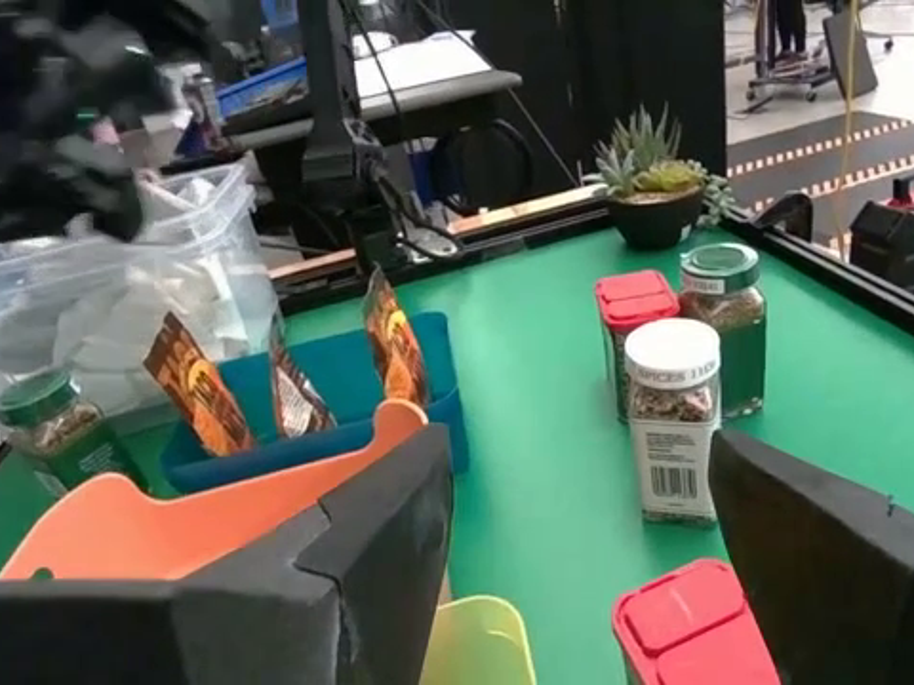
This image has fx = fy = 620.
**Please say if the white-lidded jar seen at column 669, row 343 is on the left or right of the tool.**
right

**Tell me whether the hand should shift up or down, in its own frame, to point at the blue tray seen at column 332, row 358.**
down

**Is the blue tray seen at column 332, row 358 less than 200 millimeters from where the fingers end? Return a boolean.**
false

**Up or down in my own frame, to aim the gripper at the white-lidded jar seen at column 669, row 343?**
down

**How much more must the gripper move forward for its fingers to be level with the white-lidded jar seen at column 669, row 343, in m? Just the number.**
0.183

